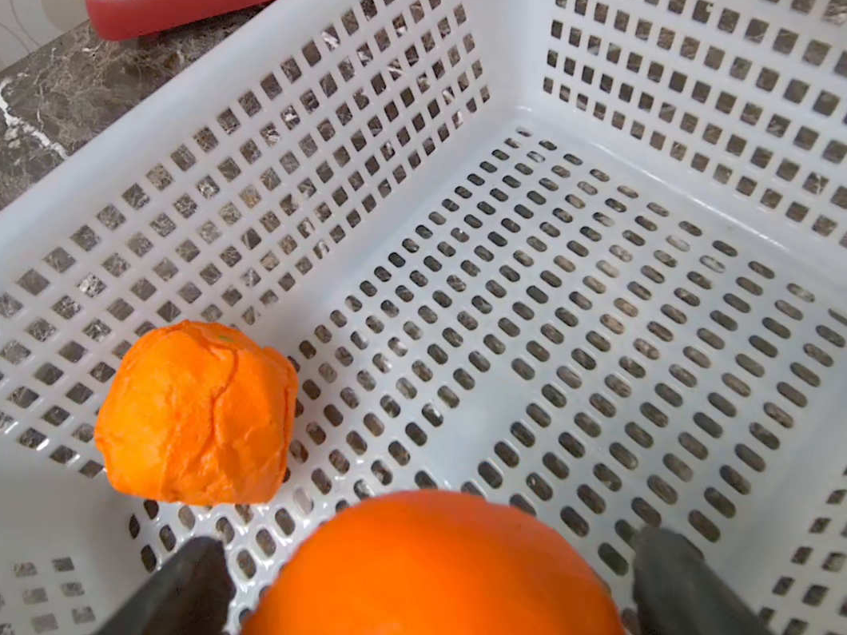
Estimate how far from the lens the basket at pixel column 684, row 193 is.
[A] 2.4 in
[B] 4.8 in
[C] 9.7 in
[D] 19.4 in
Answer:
[C] 9.7 in
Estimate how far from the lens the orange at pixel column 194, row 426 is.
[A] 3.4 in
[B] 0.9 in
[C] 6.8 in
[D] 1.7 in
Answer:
[C] 6.8 in
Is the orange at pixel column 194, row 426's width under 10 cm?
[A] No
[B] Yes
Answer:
[B] Yes
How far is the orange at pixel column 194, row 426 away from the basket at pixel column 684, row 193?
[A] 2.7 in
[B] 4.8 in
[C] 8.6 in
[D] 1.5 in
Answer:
[C] 8.6 in
